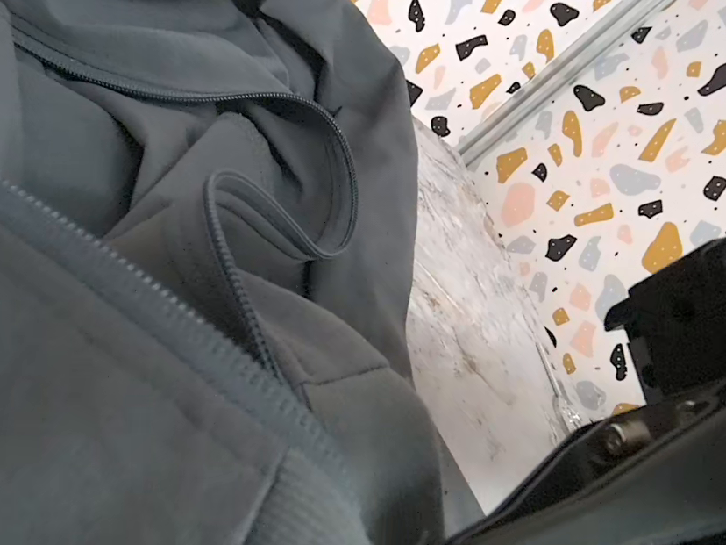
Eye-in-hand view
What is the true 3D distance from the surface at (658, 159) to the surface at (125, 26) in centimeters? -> 72.1 cm.
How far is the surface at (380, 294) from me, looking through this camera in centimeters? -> 35.7 cm.
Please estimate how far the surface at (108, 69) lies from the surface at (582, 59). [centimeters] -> 75.5 cm.
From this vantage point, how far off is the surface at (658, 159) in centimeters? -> 79.9 cm.
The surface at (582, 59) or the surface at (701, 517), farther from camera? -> The surface at (582, 59).
